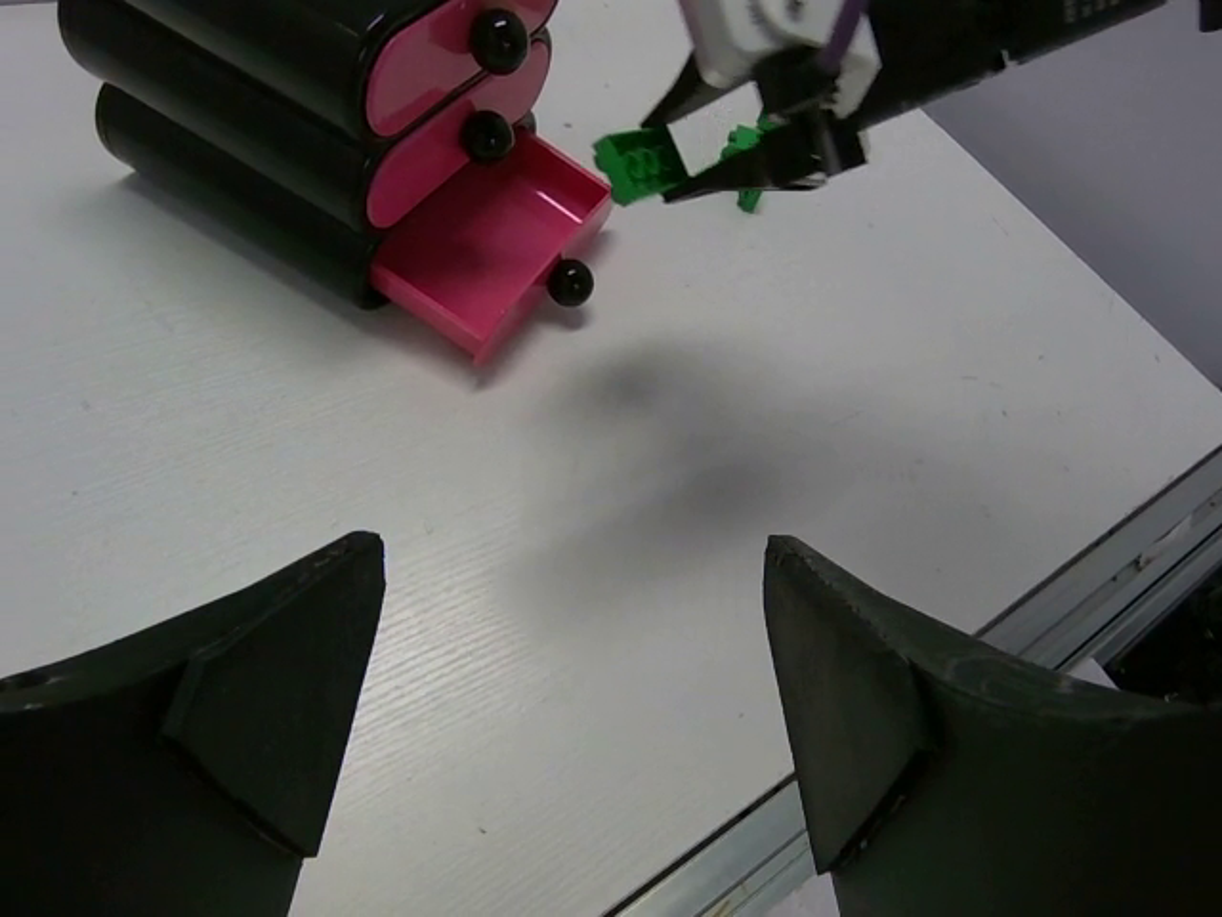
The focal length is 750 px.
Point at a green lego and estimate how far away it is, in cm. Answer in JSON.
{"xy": [642, 167], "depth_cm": 34.5}
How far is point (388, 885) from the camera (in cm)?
31.7
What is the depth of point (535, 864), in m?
0.334
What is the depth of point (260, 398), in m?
0.419
